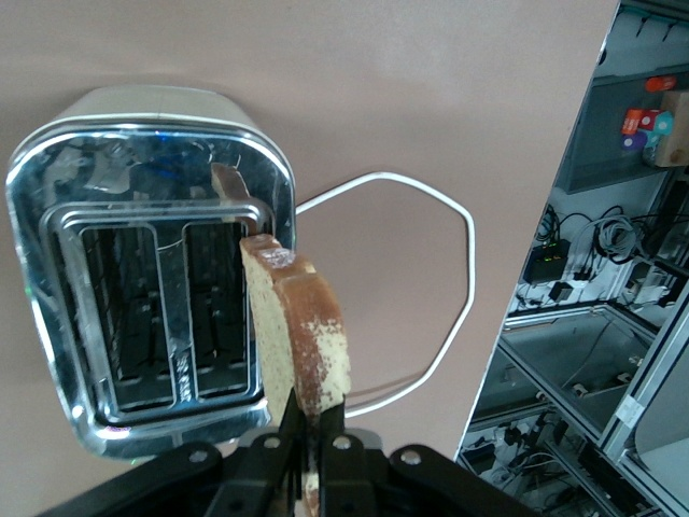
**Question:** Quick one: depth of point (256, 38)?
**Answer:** 36.8 cm.

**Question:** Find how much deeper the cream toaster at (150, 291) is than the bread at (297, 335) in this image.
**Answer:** 14.1 cm.

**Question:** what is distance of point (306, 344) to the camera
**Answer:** 13.2 cm.

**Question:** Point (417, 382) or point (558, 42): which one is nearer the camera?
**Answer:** Point (558, 42).

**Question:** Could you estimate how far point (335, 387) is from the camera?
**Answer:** 13.6 cm.

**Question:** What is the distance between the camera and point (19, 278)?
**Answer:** 39.0 cm.

